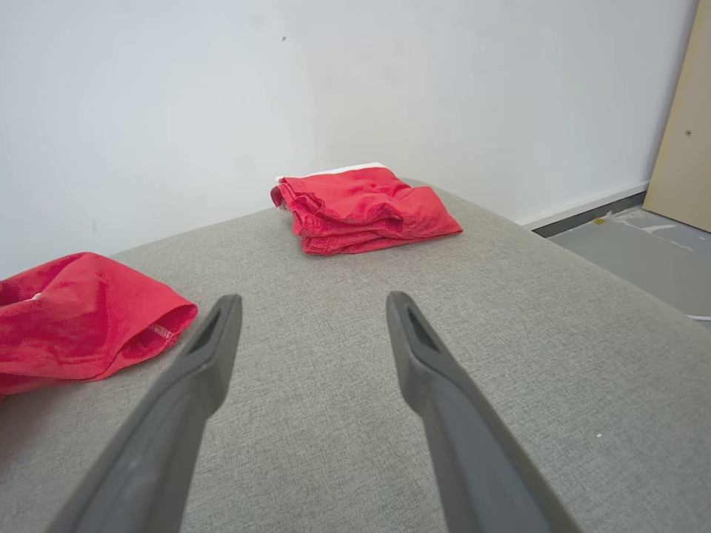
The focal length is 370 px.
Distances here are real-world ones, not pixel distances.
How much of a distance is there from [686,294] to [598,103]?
0.447 metres

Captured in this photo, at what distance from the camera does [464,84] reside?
690 millimetres

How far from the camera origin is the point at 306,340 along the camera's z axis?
256 millimetres

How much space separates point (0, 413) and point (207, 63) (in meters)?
0.500

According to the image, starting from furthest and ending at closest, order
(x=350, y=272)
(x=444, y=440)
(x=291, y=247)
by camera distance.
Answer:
(x=291, y=247) > (x=350, y=272) > (x=444, y=440)

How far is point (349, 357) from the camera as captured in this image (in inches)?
9.54

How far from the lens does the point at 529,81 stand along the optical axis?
0.742 meters

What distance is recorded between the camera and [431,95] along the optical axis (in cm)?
67.5

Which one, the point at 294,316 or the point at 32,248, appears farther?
the point at 32,248

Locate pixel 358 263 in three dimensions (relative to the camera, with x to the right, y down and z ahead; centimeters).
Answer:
(0.3, -0.3, 33.1)

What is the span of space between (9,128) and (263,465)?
0.590m

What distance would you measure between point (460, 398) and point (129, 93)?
1.998 feet

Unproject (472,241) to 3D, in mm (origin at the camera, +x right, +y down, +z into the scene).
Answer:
(110, -24, 356)

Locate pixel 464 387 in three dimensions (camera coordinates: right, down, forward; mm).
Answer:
(23, 26, 81)

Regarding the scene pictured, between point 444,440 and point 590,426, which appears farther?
point 590,426

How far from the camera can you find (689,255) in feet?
2.864

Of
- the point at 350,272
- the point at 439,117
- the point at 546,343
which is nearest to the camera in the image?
the point at 546,343

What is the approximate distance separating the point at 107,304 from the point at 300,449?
0.181 metres

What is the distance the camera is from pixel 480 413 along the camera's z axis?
7.6cm

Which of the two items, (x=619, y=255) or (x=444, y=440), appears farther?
(x=619, y=255)

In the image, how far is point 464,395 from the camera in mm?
80

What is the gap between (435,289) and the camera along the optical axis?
0.965ft

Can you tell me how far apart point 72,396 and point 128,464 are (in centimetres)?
23.7
